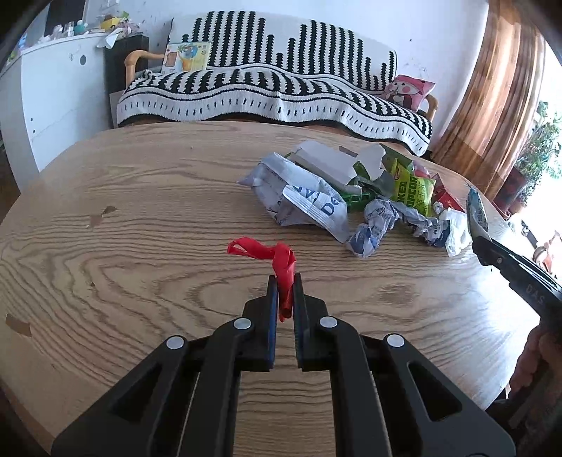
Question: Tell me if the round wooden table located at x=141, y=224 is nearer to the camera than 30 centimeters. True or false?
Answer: true

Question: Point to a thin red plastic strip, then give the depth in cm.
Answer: x=281, y=261, 12.4 centimeters

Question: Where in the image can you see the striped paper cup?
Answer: The camera can't see the striped paper cup from here.

